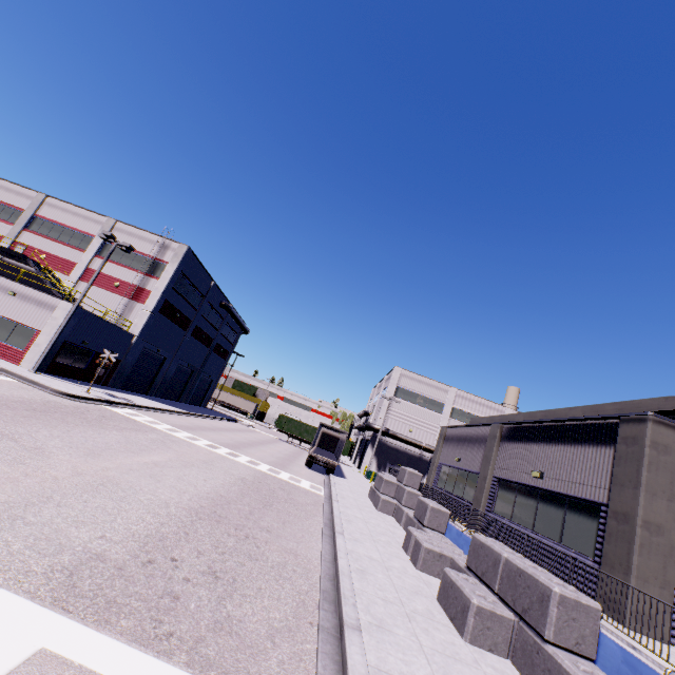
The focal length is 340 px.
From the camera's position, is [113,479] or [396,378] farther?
[396,378]

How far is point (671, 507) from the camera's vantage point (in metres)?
8.28

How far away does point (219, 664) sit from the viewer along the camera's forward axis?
446cm

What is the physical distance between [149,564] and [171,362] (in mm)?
35676

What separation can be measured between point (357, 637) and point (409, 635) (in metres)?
1.53

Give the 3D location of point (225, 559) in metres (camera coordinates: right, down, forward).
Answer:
(-2.45, 4.84, 7.36)

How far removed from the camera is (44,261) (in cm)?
2970

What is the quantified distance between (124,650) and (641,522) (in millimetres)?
10765

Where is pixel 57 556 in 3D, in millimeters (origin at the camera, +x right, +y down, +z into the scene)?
(-4434, 3465, 5344)

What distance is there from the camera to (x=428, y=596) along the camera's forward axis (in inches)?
359

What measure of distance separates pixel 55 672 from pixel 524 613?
825cm

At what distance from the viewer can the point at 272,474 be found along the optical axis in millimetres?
19953

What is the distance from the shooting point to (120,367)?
30.0 metres

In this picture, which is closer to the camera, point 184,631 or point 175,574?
point 184,631

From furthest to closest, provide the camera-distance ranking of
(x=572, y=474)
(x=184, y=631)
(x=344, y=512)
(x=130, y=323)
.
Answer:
(x=130, y=323) > (x=344, y=512) > (x=572, y=474) > (x=184, y=631)

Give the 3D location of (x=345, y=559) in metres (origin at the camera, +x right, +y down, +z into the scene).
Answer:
(0.22, 6.16, 9.37)

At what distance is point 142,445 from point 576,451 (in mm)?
16770

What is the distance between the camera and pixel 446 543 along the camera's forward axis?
42.0 feet

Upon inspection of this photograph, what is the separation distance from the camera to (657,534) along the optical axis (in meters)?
8.11

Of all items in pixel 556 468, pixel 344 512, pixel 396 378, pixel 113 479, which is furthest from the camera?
pixel 396 378

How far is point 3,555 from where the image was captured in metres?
4.91

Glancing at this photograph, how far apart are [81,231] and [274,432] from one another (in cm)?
4415
